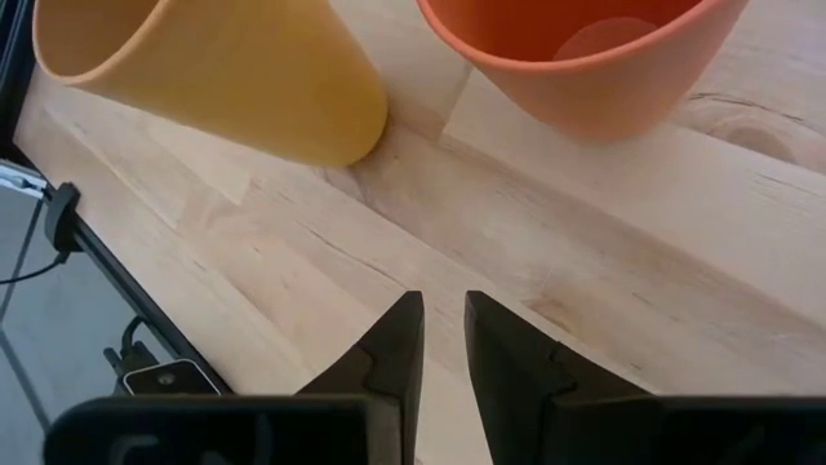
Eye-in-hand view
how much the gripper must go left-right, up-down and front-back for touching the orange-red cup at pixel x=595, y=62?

26 millimeters to the right, then 59 millimeters up, then 9 millimeters back

